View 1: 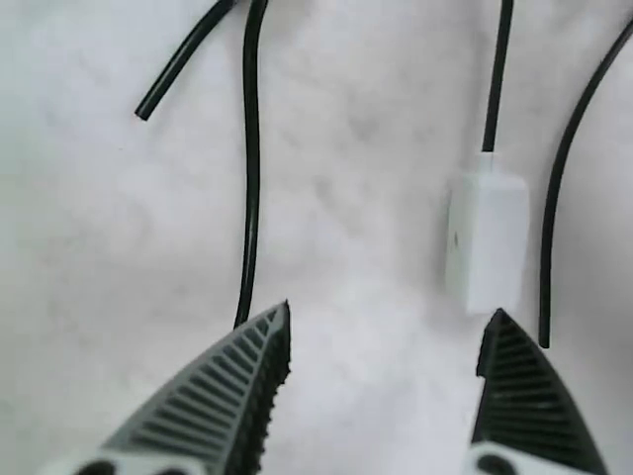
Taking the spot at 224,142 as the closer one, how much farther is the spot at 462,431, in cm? 4.0
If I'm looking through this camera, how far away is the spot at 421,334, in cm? 18.4
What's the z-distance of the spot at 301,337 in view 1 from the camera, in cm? 18.6
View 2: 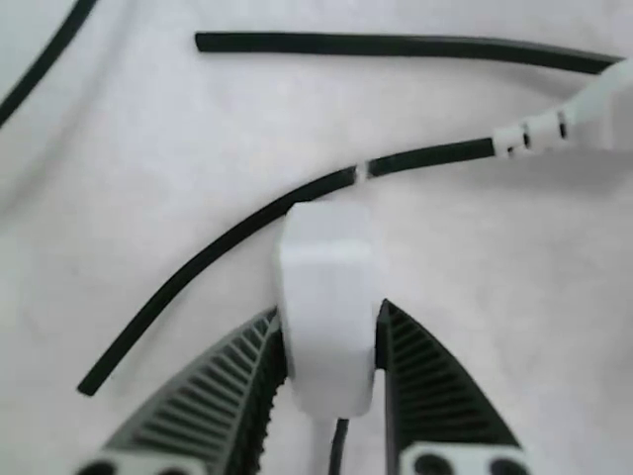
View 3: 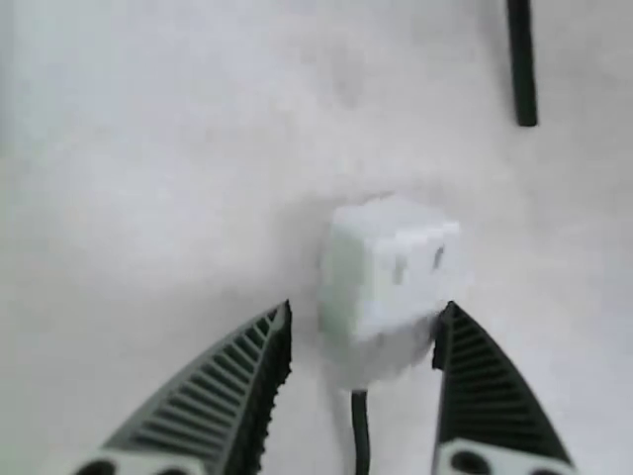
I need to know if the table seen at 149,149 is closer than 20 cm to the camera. yes
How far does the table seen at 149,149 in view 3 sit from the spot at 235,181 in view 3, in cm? 2.0
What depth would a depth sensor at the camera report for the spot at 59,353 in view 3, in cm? 13.3
